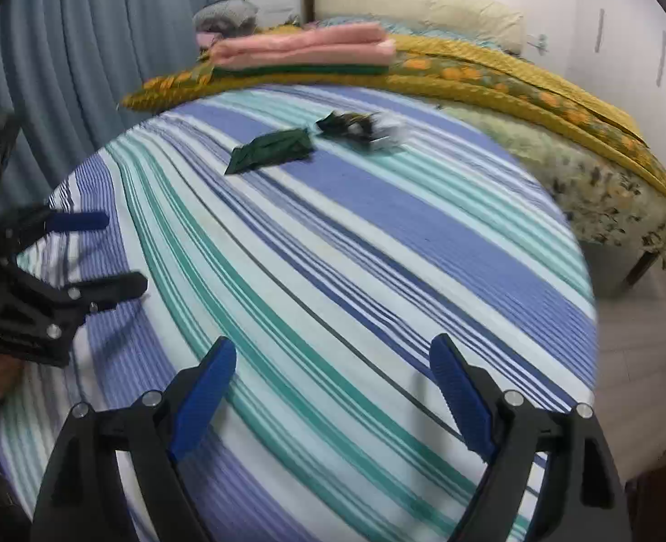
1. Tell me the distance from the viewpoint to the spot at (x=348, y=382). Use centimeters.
The camera is 12.5 cm from the spot at (x=348, y=382).
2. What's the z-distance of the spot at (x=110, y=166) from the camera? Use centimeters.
The camera is 28.0 cm from the spot at (x=110, y=166).
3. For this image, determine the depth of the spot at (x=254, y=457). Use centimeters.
10.1 cm or so.
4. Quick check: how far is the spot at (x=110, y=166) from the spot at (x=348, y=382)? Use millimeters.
Around 409 mm, point to point.
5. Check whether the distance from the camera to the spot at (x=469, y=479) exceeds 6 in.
no
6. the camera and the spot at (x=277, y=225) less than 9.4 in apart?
yes
